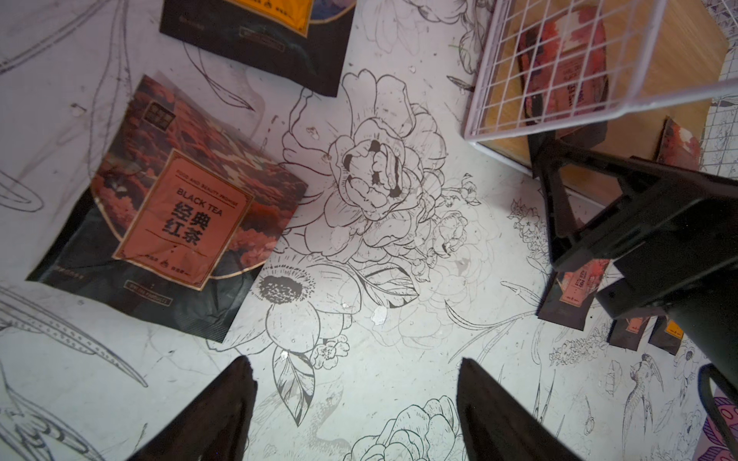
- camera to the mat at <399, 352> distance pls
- The mat at <399, 352> sits about 0.179m away.
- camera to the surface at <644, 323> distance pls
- The surface at <644, 323> sits about 0.305m away.
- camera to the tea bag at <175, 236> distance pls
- The tea bag at <175, 236> sits about 0.115m away.
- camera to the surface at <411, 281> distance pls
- The surface at <411, 281> sits about 0.174m away.
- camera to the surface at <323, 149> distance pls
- The surface at <323, 149> sits about 0.140m away.
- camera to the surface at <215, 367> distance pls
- The surface at <215, 367> sits about 0.135m away.
